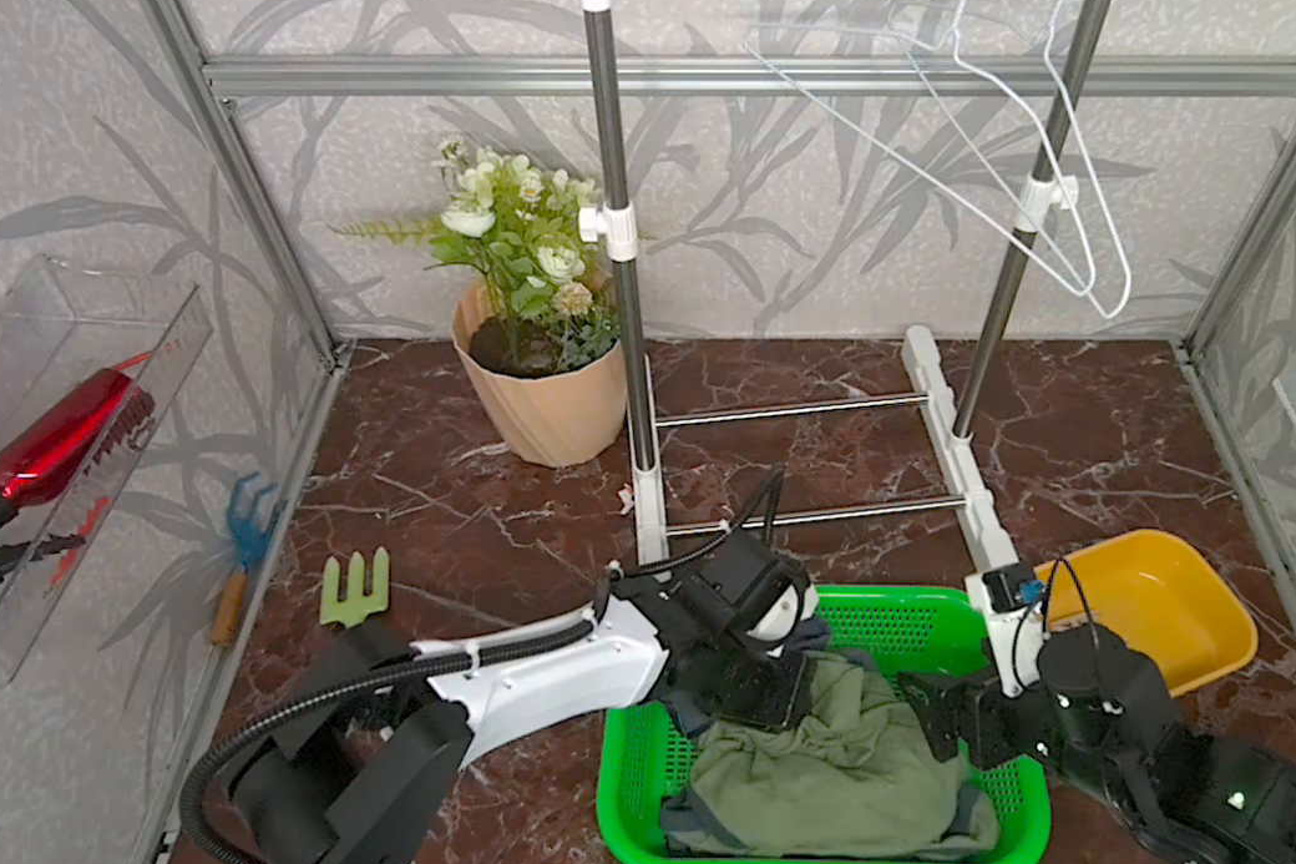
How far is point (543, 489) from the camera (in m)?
1.08
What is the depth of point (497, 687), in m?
0.51
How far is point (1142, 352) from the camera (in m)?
1.23
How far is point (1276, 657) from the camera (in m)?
0.95
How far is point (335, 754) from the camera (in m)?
0.49
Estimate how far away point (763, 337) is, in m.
1.26
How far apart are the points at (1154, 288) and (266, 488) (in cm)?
116.0
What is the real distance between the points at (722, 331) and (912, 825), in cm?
69.7
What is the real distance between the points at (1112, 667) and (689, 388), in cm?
71.2
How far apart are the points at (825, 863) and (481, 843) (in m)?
0.32
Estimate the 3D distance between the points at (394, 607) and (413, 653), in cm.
52.6
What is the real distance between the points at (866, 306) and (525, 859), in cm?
78.1
